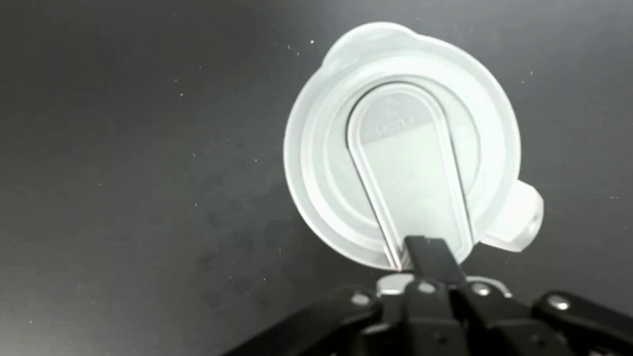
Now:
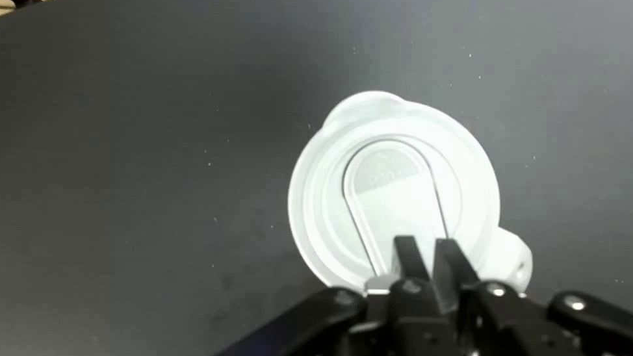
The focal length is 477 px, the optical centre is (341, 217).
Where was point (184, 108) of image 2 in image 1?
[146, 31]
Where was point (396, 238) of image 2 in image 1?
moved
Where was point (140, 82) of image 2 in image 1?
[92, 1]
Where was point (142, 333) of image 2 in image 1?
[128, 278]
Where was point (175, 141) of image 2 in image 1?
[139, 69]
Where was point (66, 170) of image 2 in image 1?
[21, 108]
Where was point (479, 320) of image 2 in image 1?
on the gripper
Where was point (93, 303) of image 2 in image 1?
[72, 250]
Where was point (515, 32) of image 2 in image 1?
out of view
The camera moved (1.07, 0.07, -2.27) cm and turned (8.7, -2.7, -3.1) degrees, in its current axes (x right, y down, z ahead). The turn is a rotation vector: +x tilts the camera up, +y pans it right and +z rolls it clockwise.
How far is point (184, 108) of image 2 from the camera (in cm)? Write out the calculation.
Match in image 1: (146, 31)
Lens distortion: small
With the camera's turn undone = (146, 31) rotated by (-8.7, 2.7, 3.1) degrees = (188, 104)
Disparity in x = 188 - 184 = 4 px, too small to triangulate
Depth: about 45.7 cm
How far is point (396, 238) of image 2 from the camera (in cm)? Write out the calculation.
Match in image 1: it moved, so can't triangulate
Depth: about 16.8 cm
